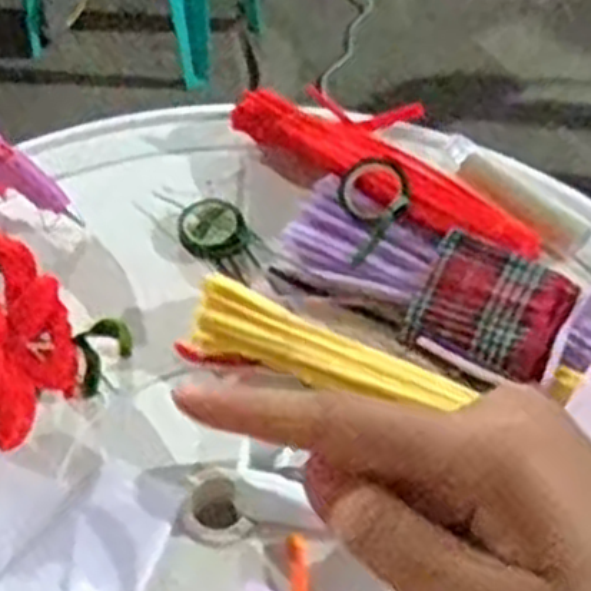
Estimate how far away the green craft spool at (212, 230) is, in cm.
95.1
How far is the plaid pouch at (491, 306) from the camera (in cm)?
84.4
